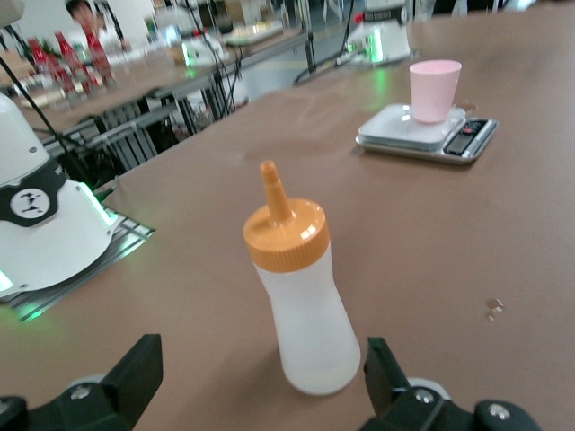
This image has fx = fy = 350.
Guess how far the spot at (85, 193) is from the lens.
a: 0.318 m
b: 0.504 m
Answer:
b
When you look at this photo, can you tell me which of the two, the spot at (451, 328) or the bottle at (304, 302), is positioned farther away from the camera that took it?
a: the spot at (451, 328)
b: the bottle at (304, 302)
Answer:
a
What's the z-distance of the spot at (479, 65) from the camera?
a: 2.597 m
b: 1.518 m
c: 4.442 m
d: 0.888 m
Answer:
d
